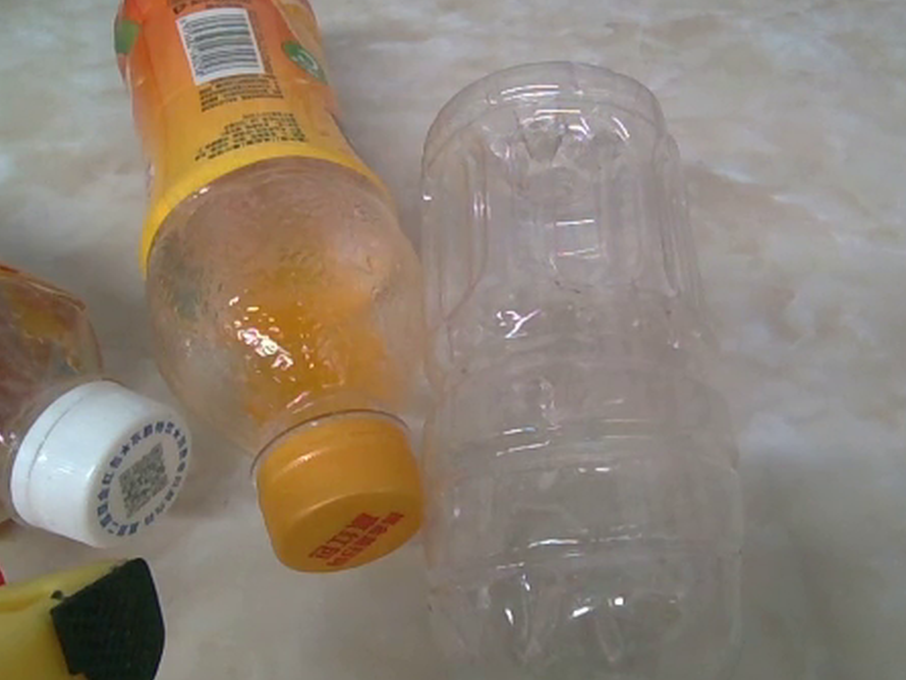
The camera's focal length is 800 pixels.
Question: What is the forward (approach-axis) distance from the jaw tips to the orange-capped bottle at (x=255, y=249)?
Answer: 9.2 centimeters.

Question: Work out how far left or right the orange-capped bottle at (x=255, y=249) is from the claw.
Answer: 6.4 centimeters left.

